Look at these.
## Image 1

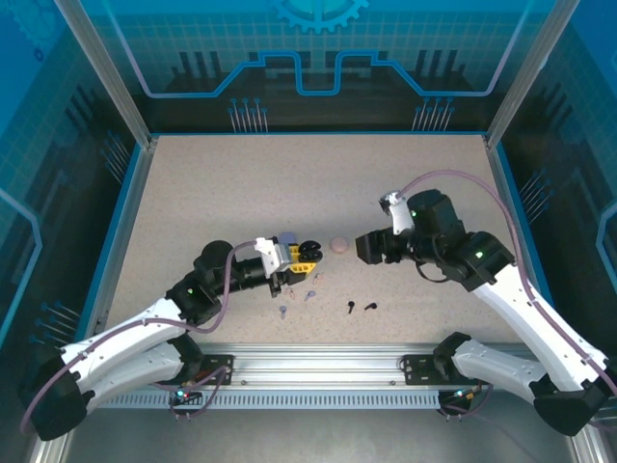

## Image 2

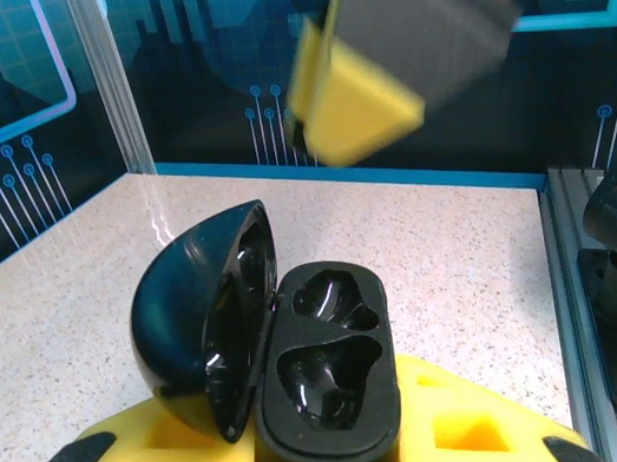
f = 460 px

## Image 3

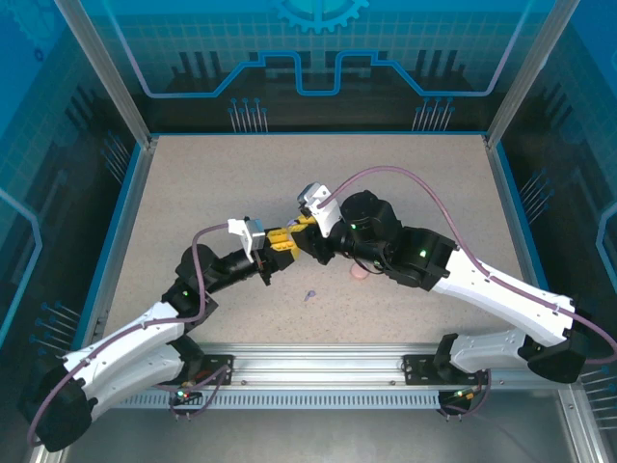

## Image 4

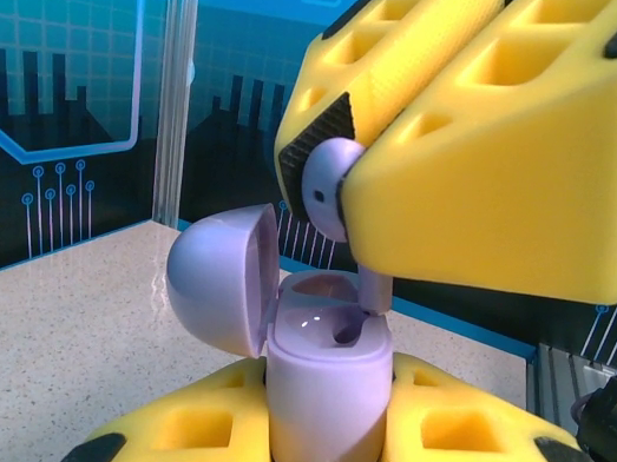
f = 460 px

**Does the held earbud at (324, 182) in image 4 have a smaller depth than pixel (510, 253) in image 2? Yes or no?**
Yes.

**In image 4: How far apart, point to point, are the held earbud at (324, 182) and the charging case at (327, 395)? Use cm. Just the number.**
3.0

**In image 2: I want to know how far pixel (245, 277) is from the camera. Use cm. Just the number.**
7.8

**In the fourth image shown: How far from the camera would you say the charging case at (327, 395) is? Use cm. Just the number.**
6.4

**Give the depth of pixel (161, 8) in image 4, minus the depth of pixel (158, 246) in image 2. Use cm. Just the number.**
16.0

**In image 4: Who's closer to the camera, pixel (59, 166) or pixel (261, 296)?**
pixel (261, 296)

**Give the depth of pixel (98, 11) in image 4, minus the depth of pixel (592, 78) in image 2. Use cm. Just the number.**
10.6

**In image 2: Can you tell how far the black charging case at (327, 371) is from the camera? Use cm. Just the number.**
7.3

